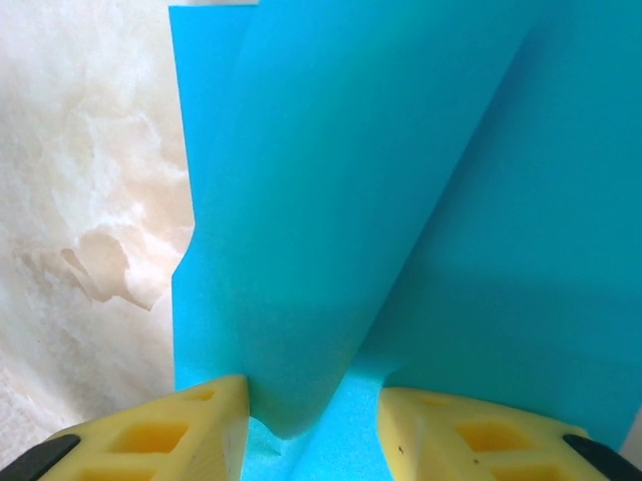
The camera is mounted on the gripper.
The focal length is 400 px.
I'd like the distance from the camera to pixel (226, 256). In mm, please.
around 85 millimetres

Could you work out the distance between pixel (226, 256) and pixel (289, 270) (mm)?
around 16 millimetres

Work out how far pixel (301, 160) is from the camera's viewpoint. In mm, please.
around 69 millimetres

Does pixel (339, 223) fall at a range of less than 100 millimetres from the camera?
yes

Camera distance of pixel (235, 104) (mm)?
around 72 millimetres

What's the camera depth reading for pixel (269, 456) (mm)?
around 105 millimetres

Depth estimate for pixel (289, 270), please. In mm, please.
around 77 millimetres

